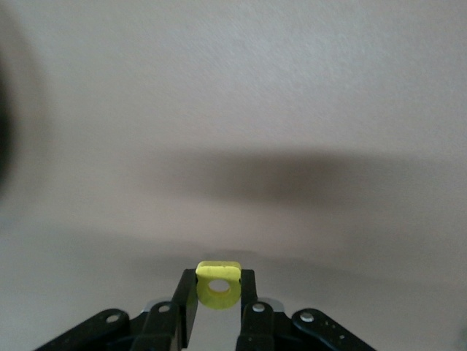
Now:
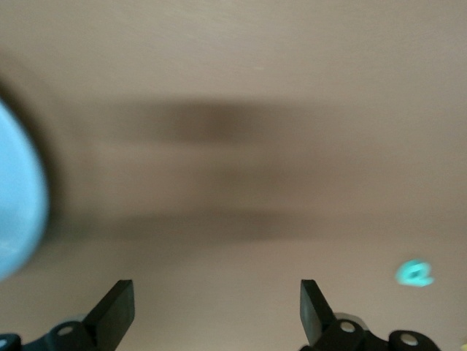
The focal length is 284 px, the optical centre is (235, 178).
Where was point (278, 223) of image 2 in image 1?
[271, 221]
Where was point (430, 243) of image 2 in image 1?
out of view
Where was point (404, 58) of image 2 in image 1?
out of view
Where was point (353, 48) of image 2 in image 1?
out of view
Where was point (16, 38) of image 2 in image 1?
out of view
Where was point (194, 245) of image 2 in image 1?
[157, 235]
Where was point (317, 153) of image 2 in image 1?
[333, 119]
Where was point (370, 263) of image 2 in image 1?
[420, 315]
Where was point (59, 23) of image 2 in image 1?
out of view
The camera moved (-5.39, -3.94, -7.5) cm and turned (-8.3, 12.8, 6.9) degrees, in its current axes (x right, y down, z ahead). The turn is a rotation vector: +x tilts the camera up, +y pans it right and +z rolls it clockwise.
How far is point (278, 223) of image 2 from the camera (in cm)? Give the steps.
Same point in image 1: (271, 221)
Lens distortion: small
With the camera's turn undone = (271, 221) rotated by (8.3, -12.8, -6.9) degrees = (210, 179)
Parallax in x = 210 - 278 = -68 px
Pixels from centre = 210 - 235 = -25 px
Depth = (focal length * move right - pixels from centre * move ahead) / parallax = (284 * (-5.39) - (-25) * (-7.5)) / (-68) = (-1530.76 - 187.5) / (-68) = -1718.26 / (-68) = 25.3 cm
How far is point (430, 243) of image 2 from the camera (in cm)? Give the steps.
Same point in image 1: out of view, so can't triangulate
Depth by eye ≈ 27.5 cm
